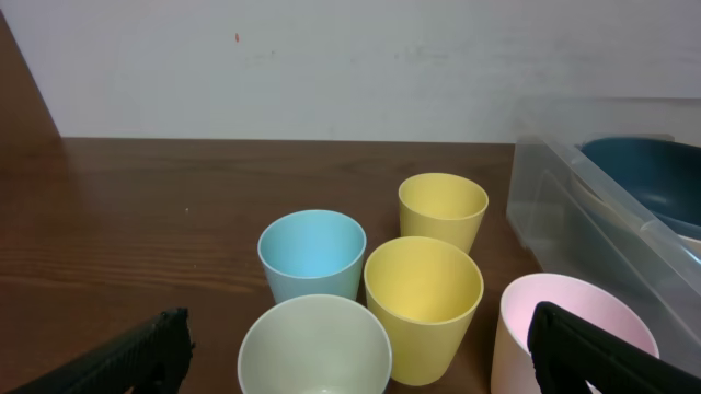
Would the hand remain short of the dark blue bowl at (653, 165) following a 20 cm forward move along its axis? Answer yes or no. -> yes
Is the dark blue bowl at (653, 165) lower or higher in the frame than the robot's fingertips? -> higher
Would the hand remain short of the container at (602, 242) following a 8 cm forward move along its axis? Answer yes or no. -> yes
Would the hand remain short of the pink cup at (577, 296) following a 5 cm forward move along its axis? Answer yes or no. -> yes
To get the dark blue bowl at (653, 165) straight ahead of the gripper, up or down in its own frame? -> down
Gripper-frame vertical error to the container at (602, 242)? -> down: 0.060 m
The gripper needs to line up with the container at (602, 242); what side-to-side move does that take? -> right: 0.170 m
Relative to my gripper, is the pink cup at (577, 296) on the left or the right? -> right
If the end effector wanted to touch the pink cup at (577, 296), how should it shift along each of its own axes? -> right: 0.142 m, then down: 0.081 m, then forward: 0.102 m
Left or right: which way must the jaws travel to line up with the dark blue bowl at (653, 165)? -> right
